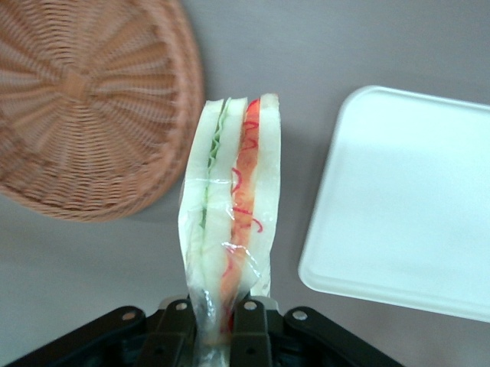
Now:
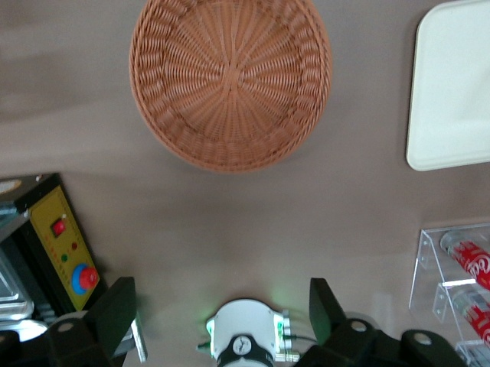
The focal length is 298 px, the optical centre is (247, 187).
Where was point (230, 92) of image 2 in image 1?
[73, 103]
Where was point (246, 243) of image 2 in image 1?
[76, 306]
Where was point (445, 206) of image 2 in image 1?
hidden
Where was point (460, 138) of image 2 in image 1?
[374, 264]
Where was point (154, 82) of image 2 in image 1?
out of view
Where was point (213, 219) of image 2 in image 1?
[36, 263]
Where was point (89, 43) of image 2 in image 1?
out of view
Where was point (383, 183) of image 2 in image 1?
hidden
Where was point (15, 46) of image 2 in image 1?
out of view
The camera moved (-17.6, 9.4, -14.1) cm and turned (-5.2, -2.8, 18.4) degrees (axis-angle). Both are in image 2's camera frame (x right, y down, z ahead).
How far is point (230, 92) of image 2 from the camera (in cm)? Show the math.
Same point in image 1: (73, 103)
Lens distortion: small
Corrected for the turn = (73, 103) rotated by (5.2, 2.8, -18.4) degrees = (67, 134)
Shift in x = 67 − 230 = -163 px
Pixels from centre = 67 − 247 = -180 px
Depth = (focal length × move right − pixels from centre × move ahead) / shift = (298 × (-17.6) − (-180) × (-14.1)) / (-163) = (-5244.8 − 2538) / (-163) = -7782.8 / (-163) = 47.7 cm
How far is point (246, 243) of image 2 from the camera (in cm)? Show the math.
Same point in image 1: (76, 306)
Lens distortion: small
Corrected for the turn = (76, 306) rotated by (5.2, 2.8, -18.4) degrees = (139, 316)
Shift in x = 139 − 246 = -107 px
Pixels from centre = 139 − 247 = -108 px
Depth = (focal length × move right − pixels from centre × move ahead) / shift = (298 × (-17.6) − (-108) × (-14.1)) / (-107) = (-5244.8 − 1522.8) / (-107) = -6767.6 / (-107) = 63.2 cm
